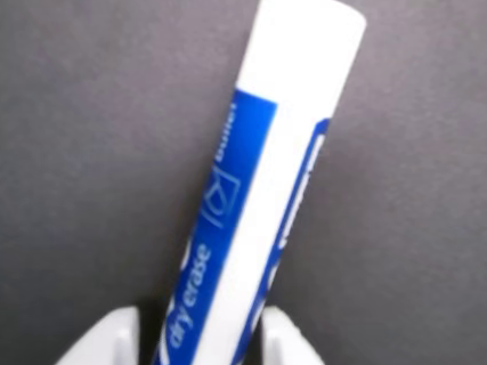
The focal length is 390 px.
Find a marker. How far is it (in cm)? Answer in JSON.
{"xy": [308, 33], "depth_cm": 5.7}
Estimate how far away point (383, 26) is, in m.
0.07
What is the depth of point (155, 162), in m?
0.09
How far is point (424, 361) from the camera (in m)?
0.08
